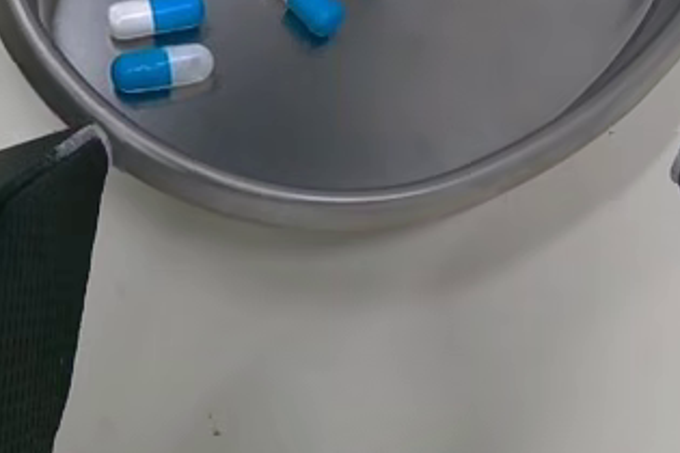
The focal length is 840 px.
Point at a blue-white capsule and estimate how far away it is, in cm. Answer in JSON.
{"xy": [152, 70], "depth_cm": 15.8}
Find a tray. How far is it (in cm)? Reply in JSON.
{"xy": [521, 9], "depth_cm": 18.8}
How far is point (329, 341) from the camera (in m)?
0.147
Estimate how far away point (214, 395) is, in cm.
14.0
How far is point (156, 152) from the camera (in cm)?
13.3
